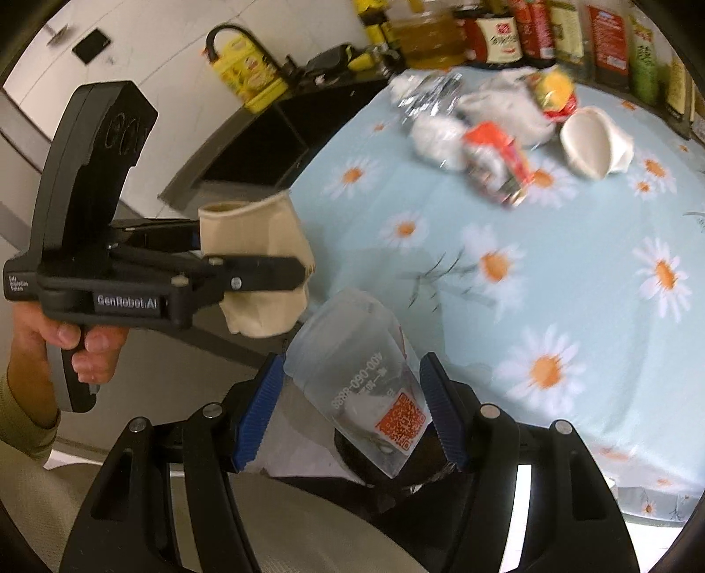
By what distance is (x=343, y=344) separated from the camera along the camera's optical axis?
0.106m

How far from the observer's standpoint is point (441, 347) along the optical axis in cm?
15.4

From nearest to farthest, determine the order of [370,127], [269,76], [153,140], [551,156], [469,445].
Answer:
[469,445], [551,156], [370,127], [153,140], [269,76]

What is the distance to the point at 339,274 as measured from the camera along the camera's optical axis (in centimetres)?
21.2

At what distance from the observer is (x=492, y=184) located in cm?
15.5

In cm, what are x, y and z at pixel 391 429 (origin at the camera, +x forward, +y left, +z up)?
(9.7, -1.6, -5.4)

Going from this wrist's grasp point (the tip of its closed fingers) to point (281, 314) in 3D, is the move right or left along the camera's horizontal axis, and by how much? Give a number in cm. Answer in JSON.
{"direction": "left", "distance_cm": 4.1}

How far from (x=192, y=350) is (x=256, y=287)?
0.863m

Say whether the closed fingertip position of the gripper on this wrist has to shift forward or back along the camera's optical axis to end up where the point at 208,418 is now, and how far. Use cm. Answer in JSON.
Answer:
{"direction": "back", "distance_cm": 6.3}

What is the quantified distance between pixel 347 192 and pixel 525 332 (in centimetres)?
20.0

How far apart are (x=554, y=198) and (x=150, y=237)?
287 millimetres

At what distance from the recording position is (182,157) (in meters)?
0.545

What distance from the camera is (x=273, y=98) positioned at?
1.886 ft

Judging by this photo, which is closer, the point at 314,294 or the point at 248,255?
the point at 248,255

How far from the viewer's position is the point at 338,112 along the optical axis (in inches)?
20.13

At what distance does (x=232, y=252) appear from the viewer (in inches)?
4.59

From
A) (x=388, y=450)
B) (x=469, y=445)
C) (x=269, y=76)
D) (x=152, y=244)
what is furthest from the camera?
(x=269, y=76)

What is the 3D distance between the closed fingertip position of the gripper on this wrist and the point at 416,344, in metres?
0.052

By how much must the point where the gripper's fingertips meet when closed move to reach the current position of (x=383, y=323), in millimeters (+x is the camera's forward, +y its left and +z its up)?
(-14, -13, 23)

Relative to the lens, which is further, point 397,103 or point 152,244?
point 397,103

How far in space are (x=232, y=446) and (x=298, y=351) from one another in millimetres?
52

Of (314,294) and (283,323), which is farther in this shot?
(314,294)

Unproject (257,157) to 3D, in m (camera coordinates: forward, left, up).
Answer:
(0.620, 0.241, 0.355)

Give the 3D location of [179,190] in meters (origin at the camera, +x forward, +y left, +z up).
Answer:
(0.547, 0.427, 0.257)

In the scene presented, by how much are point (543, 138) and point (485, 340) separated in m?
0.184

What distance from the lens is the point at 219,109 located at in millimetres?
546

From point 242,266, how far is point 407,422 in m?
0.099
